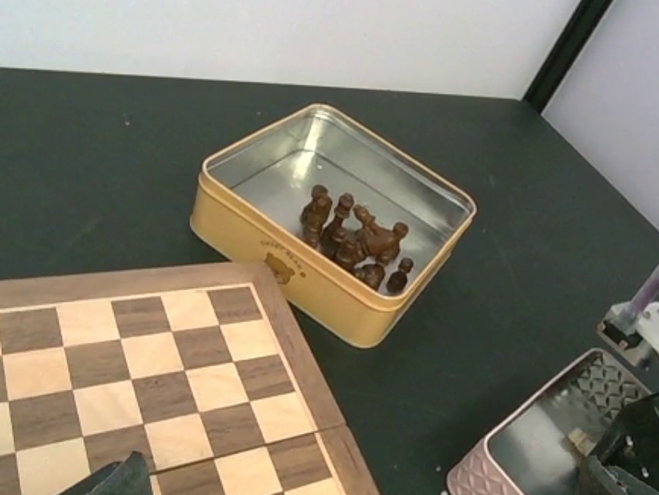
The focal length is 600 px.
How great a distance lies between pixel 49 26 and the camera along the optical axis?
1.886 ft

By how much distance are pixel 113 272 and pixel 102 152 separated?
0.163m

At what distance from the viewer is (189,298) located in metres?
0.394

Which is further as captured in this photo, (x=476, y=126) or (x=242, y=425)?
(x=476, y=126)

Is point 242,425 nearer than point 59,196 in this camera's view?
Yes

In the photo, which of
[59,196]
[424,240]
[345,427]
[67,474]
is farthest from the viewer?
[424,240]

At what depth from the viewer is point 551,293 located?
0.568 metres

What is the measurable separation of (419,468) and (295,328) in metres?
0.125

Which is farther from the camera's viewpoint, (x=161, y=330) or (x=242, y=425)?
(x=161, y=330)

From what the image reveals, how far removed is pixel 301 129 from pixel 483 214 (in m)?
0.213

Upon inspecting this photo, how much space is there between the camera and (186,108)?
60.2 centimetres

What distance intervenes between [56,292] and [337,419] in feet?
0.615

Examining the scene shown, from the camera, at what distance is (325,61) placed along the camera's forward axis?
2.420 ft

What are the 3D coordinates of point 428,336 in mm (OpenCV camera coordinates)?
(80, 72, 473)

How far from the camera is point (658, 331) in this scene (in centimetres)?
36.3

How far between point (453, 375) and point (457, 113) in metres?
0.453

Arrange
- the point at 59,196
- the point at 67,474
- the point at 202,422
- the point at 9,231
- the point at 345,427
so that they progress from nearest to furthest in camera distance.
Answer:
the point at 67,474, the point at 202,422, the point at 345,427, the point at 9,231, the point at 59,196

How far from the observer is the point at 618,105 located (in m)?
0.831

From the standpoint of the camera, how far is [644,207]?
2.647ft

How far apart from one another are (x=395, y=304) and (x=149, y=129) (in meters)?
0.294

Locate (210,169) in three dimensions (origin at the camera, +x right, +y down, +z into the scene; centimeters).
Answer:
(-9.0, -5.9, 46.6)

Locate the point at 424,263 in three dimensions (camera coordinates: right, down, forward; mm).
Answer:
(86, 15, 533)

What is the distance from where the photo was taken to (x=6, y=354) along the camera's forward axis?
327 millimetres
